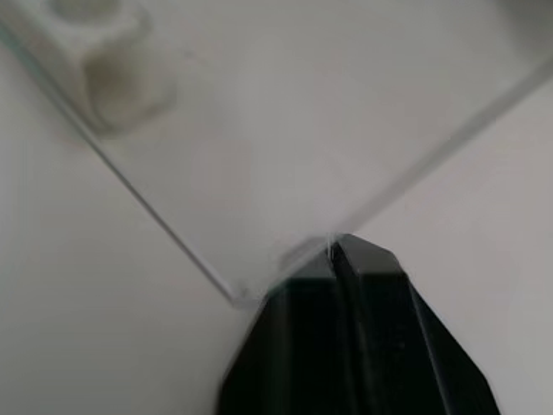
[request] Which has the lower depth value, the surface at [43, 120] or the surface at [384, 387]?
[reply] The surface at [384, 387] is closer to the camera.
[request] what is distance between the surface at [64, 91] and the surface at [94, 47]
[reply] It's about 1.5 cm.
[request] Estimate the camera's range to the surface at [101, 129].
[reply] Looks like 11.7 cm.
[request] What distance separates the surface at [384, 387] from the surface at [101, 129]?
[reply] Around 8.1 cm.
[request] Depth of the surface at [281, 228] from the viewer?
[reply] Somewhere near 10.4 cm.
[request] What's the depth to the surface at [94, 47]?
[reply] Depth: 10.6 cm.
[request] the depth at the surface at [64, 91]?
[reply] It's about 11.6 cm away.
[request] Tell me how far into the scene the surface at [251, 144] sits, measured from the camera.
[reply] Close to 11.5 cm.
